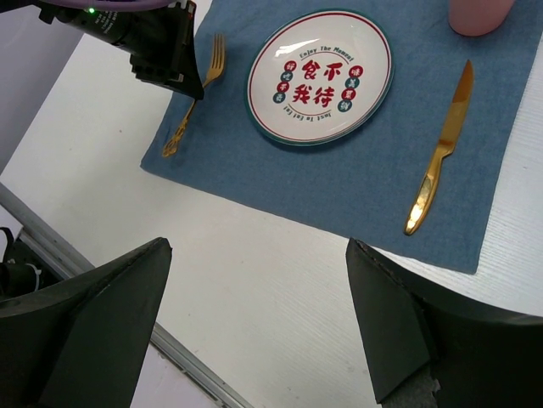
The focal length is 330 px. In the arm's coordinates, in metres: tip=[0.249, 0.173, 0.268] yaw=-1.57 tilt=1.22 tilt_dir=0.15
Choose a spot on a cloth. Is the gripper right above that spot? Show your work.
Cloth: at (356, 178)
Where the gripper would land: (348, 286)
Offset right in the image ≈ 0.018 m
Offset up in the image ≈ 0.125 m
Image right, in the arm's axes = (cos(yaw), sin(yaw)) = (cos(-1.57), sin(-1.57)) = (0.001, -1.000)
Image up, in the arm's axes = (-sin(yaw), cos(yaw)) = (1.000, 0.001)
Move = offset right × image right + offset up × image up = 0.018 × (0.001, -1.000) + 0.125 × (1.000, 0.001) = (0.125, -0.018) m
New position = tip + move = (0.249, 0.173) + (0.125, -0.018) = (0.374, 0.155) m
Length of the move = √(0.125² + (-0.018)²) = 0.126 m
Lined up (within 0.02 m)? 0.126 ≥ 0.02, so no
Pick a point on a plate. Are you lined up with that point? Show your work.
Plate: at (320, 75)
Where the gripper would land: (348, 286)
Offset right in the image ≈ -0.019 m
Offset up in the image ≈ 0.279 m
Image right, in the arm's axes = (cos(yaw), sin(yaw)) = (cos(-1.57), sin(-1.57)) = (0.001, -1.000)
Image up, in the arm's axes = (-sin(yaw), cos(yaw)) = (1.000, 0.001)
Move = offset right × image right + offset up × image up = -0.019 × (0.001, -1.000) + 0.279 × (1.000, 0.001) = (0.279, 0.019) m
New position = tip + move = (0.249, 0.173) + (0.279, 0.019) = (0.528, 0.192) m
Length of the move = √(0.279² + 0.019²) = 0.280 m
Lined up (within 0.02 m)? 0.280 ≥ 0.02, so no
